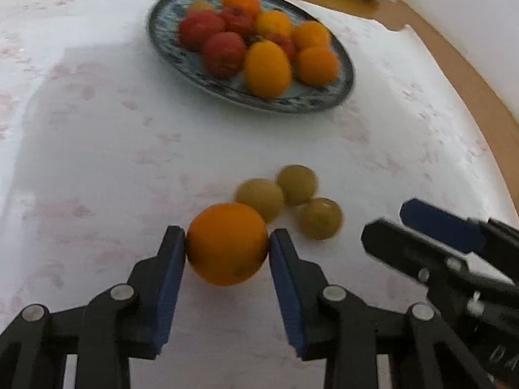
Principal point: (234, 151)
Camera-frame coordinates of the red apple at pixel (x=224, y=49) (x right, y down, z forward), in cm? (0.0, -6.9, 18.6)
